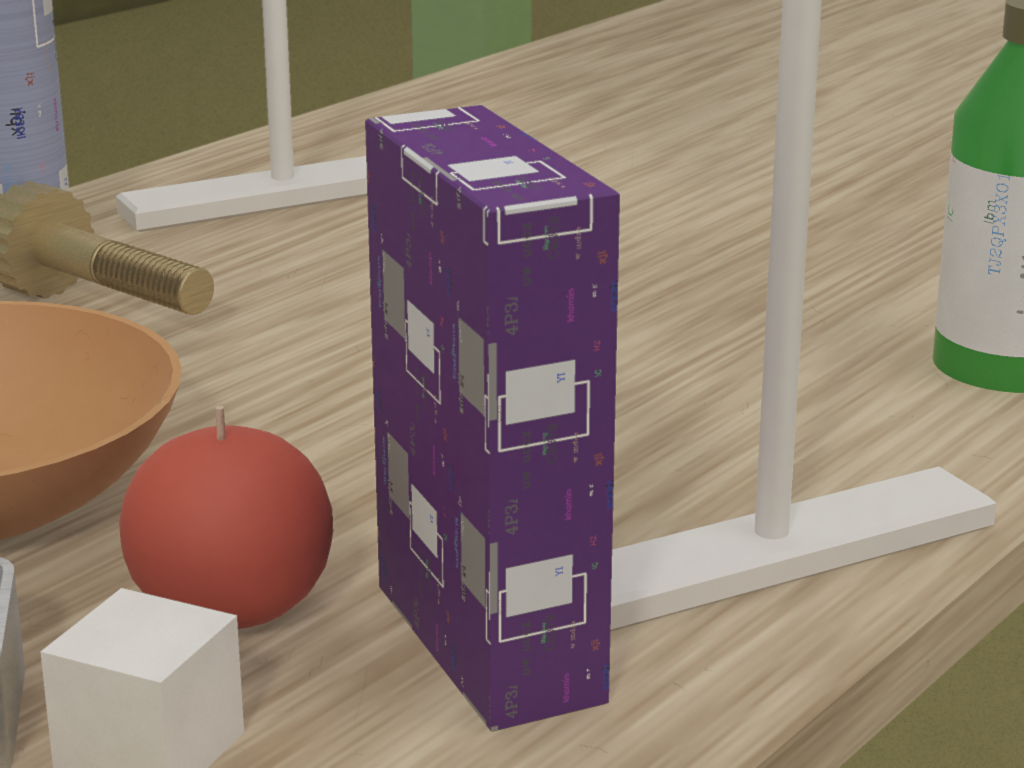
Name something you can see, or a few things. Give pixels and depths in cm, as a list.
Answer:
- box [494, 406]: 52.8 cm

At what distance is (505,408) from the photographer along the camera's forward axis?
0.53 meters

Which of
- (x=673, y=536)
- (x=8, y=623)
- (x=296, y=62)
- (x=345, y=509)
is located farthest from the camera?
(x=296, y=62)

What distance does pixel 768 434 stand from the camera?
63.4cm

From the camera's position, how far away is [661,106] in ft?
3.79

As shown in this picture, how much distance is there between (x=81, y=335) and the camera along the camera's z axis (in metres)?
0.74

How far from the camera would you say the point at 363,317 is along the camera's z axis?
85.7 centimetres

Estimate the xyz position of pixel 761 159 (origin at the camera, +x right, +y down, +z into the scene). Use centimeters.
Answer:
(13.1, -11.8, 106.3)

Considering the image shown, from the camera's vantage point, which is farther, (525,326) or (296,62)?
(296,62)

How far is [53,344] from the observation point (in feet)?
2.46

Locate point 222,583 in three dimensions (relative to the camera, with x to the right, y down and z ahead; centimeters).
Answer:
(-8.4, 5.8, 58.9)

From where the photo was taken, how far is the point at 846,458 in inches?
28.76

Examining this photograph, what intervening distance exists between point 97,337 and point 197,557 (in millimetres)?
180

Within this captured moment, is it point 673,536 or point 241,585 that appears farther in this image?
point 673,536

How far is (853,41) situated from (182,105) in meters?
2.80

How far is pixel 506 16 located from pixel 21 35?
1.74 m

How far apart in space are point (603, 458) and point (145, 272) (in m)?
0.33

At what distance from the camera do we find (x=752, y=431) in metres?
0.75
